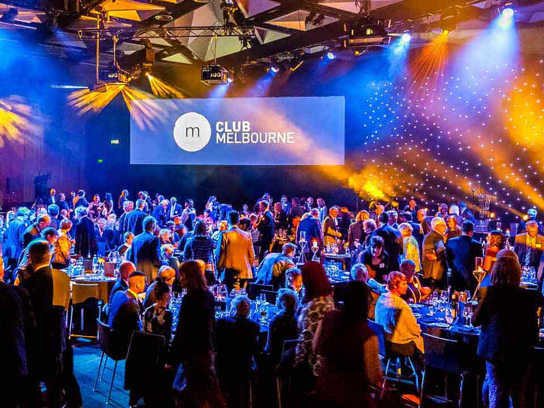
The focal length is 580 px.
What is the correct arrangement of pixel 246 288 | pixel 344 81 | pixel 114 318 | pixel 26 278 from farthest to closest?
pixel 344 81, pixel 246 288, pixel 114 318, pixel 26 278

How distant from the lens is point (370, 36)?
901 centimetres

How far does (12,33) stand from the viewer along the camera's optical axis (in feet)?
42.6

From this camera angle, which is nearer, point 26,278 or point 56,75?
point 26,278

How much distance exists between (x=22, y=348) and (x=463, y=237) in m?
5.45

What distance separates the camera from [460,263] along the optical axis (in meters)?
7.38

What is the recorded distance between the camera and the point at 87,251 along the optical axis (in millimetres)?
8497

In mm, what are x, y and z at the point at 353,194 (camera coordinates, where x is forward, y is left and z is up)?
(14871, -2023, 237)

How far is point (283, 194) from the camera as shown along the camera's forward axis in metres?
15.5

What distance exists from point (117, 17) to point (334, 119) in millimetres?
5638

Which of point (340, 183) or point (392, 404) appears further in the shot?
point (340, 183)

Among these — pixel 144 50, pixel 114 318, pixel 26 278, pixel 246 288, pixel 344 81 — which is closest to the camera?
pixel 26 278

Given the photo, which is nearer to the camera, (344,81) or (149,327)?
(149,327)

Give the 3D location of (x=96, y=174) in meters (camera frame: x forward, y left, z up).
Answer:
(16.75, 5.14, 0.86)

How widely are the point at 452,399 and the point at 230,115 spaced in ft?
34.5

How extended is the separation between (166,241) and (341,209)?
6.61 m

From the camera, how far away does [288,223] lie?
12.5 meters

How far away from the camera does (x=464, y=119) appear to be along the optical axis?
13263 mm

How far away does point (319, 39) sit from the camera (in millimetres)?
12039

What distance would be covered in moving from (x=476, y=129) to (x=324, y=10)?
4613 millimetres

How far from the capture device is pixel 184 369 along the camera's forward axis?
437cm

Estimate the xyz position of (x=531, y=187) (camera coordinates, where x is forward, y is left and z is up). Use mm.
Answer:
(12090, -5190, 310)

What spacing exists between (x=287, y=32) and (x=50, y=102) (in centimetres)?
761
